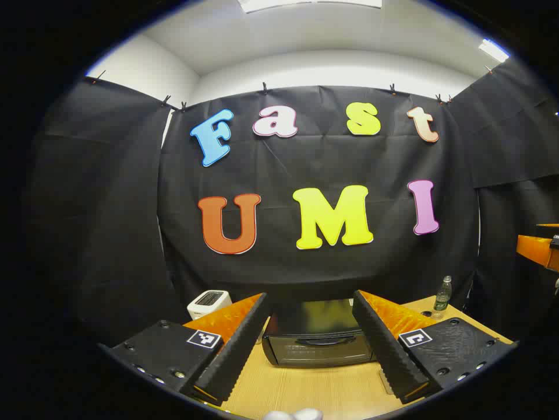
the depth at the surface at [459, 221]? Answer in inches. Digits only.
23.6
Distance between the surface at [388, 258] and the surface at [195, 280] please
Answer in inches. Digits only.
35.1
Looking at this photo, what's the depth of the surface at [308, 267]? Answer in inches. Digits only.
27.8
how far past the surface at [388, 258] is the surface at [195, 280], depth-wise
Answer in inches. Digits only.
4.8
